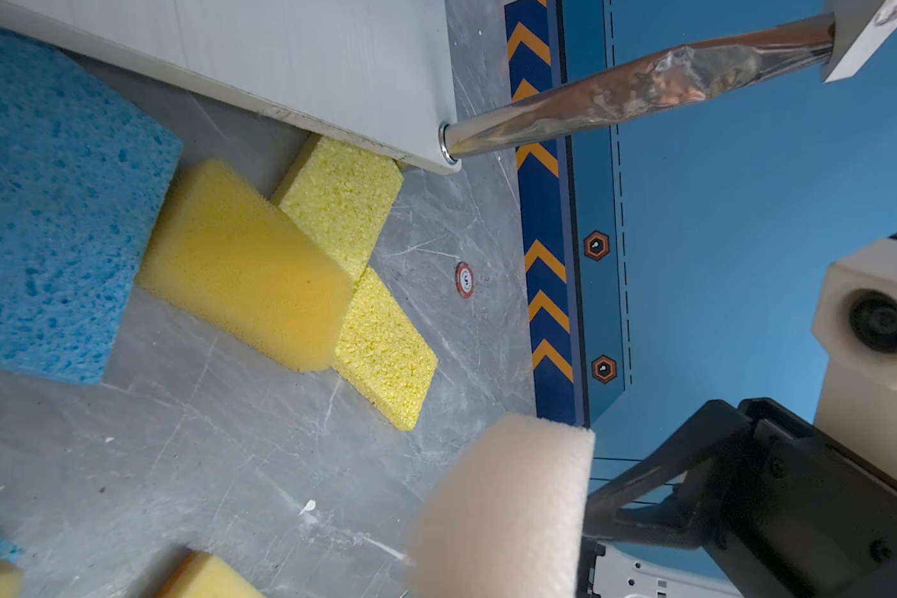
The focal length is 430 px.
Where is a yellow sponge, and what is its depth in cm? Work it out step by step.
Pixel: (234, 265)
Endpoints: (221, 328), (283, 214)
Span in pixels = √((283 − 221)² + (328 − 214)²) = 130 px
True span ≈ 7.2 cm
Depth = focal length × true span / span in pixels = 430 × 7.2 / 130 = 23.8 cm
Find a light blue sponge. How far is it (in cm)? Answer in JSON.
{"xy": [43, 161], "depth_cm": 17.1}
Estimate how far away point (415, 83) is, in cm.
32.3
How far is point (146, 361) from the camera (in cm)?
21.6
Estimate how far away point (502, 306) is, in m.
0.614
